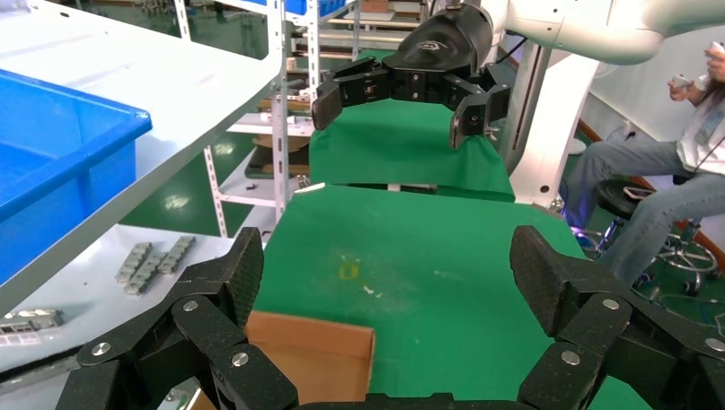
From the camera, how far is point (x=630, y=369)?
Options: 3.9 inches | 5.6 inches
3.9 inches
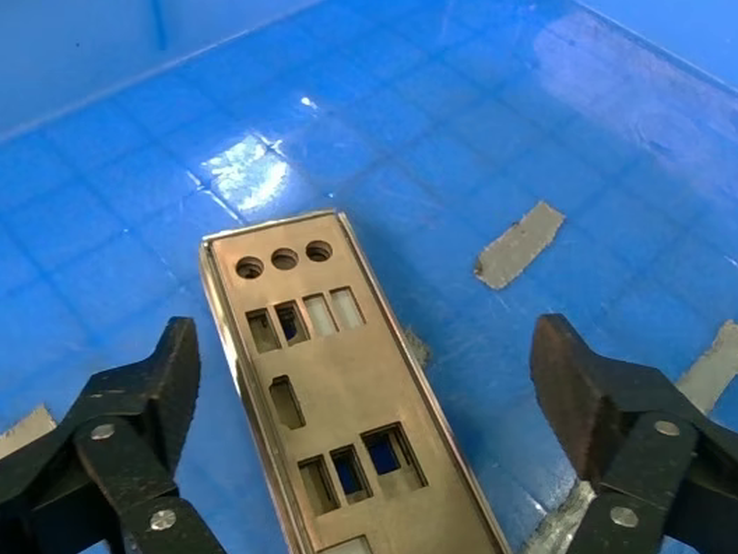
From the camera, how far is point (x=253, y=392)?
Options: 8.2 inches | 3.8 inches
8.2 inches
